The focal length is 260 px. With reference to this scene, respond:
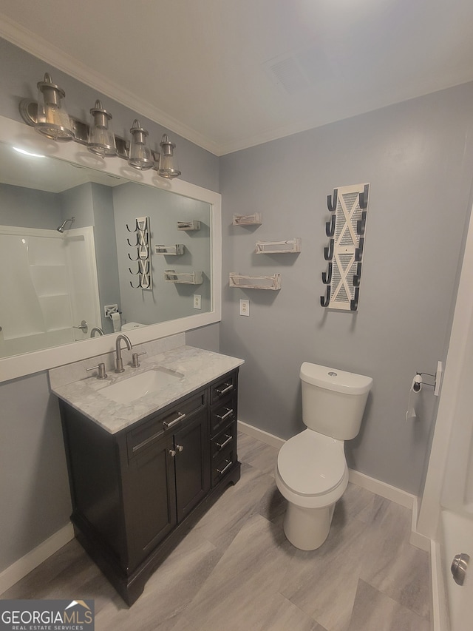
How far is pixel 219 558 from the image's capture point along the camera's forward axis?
141cm

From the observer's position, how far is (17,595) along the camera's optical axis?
47.9 inches

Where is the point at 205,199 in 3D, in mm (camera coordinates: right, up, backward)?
(-247, 933, -2096)

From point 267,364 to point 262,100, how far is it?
1812mm

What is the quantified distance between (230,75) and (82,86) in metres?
0.75

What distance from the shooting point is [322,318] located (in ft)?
6.14

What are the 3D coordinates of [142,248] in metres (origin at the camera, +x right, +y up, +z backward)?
(-0.70, 0.49, -1.94)

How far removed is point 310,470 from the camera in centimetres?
145

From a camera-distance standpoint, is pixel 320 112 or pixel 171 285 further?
pixel 171 285

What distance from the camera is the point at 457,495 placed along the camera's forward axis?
1120mm

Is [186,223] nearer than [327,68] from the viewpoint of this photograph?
No

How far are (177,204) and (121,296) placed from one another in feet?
2.69

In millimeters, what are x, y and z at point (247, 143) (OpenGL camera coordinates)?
(88, 1323, -2010)

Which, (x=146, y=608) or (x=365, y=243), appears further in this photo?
(x=365, y=243)

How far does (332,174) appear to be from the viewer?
170 centimetres

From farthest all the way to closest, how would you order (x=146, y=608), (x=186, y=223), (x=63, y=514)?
(x=186, y=223)
(x=63, y=514)
(x=146, y=608)

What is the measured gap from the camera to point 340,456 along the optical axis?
1558 mm

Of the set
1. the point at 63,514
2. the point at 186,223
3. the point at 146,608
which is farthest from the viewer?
the point at 186,223

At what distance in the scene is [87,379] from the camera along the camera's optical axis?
146cm

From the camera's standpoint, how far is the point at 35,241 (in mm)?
1345

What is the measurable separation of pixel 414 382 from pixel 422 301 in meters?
0.47

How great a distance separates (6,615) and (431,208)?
2.77 metres

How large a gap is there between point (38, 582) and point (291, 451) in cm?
142
